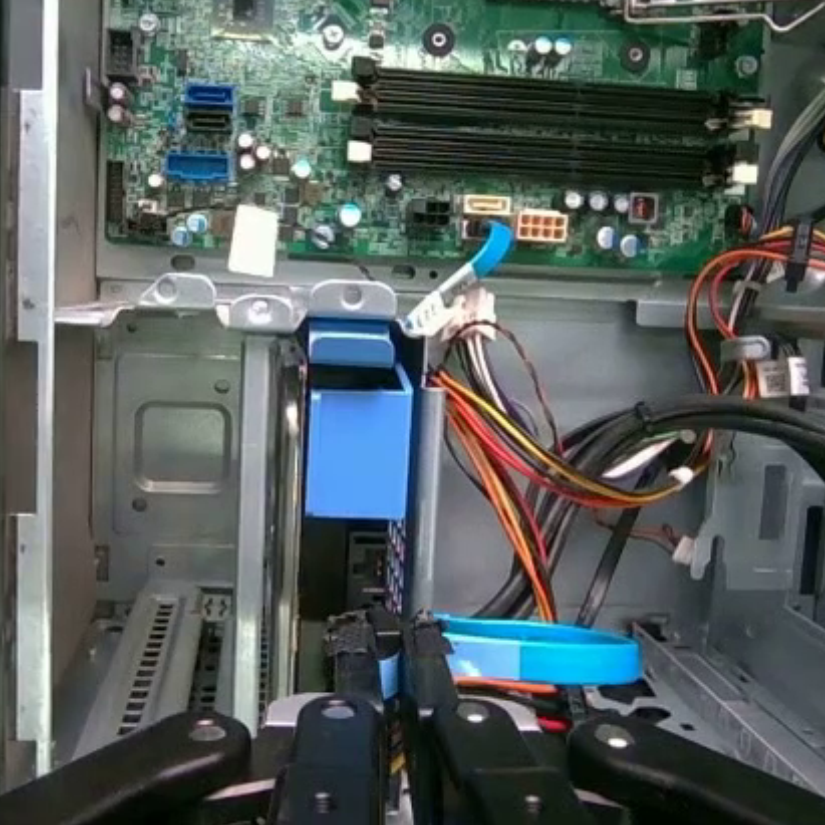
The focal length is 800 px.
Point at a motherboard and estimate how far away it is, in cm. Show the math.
Pixel: (390, 57)
Edges: (104, 51), (758, 73)
Span in the image = sqrt((758 - 104)^2 + (73 - 51)^2) = 654 px
Real span: about 24.5 cm
Depth = focal length * real span / span in the image = 800 * 24.5 / 654 = 30.0 cm
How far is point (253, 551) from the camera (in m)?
0.165
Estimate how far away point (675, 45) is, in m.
0.300
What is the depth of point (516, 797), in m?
0.089
